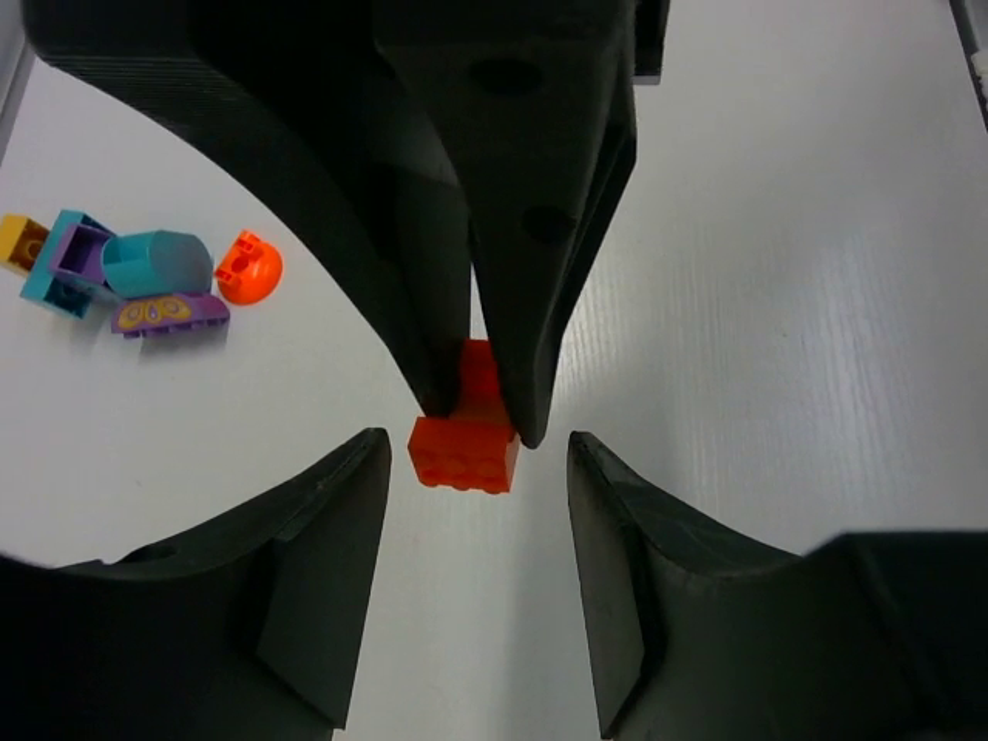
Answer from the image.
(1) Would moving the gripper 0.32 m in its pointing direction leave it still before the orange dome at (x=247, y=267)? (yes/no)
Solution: no
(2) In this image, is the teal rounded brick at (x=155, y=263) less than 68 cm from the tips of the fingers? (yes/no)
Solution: yes
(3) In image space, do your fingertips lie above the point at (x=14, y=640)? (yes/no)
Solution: yes
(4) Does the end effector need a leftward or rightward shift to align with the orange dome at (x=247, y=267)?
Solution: left
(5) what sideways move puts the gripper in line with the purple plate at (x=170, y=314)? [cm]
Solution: 19.4 cm to the left
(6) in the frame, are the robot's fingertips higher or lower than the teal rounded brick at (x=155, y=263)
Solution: lower
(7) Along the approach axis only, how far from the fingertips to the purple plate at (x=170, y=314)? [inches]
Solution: 7.1 in
